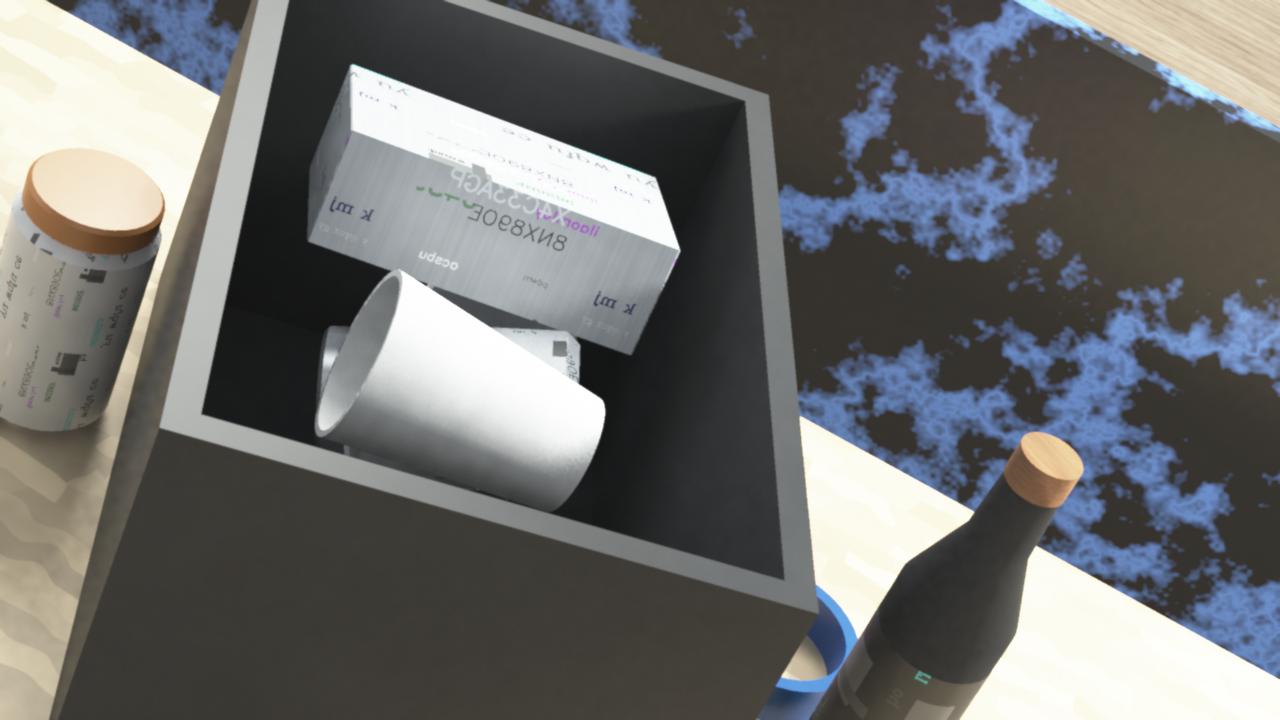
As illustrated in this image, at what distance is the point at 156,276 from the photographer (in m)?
1.298

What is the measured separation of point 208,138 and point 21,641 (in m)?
0.282

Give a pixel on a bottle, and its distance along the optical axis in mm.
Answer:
(955,600), 1084 mm

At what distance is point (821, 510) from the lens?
1.361 metres

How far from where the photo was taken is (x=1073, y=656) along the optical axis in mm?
1346

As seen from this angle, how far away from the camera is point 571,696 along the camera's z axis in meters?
0.962

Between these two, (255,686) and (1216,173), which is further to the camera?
(1216,173)

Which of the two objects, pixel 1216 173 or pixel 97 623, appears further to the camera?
pixel 1216 173

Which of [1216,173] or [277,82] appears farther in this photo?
[1216,173]

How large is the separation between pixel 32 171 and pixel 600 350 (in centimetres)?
33.8

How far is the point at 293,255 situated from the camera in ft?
4.191

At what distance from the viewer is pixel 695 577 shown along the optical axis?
92.4 centimetres

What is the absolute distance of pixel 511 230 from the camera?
1.090m

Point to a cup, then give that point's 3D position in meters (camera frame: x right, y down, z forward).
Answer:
[456,399], at (-0.076, 0.016, 1.000)

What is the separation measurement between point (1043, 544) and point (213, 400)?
649mm

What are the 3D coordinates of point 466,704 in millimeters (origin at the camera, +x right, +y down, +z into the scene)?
(-69, 137, 964)

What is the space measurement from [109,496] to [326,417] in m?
0.136

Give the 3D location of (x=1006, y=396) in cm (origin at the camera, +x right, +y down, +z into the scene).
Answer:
(24.2, 2.4, 160.1)

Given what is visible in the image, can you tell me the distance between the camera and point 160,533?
90.7cm
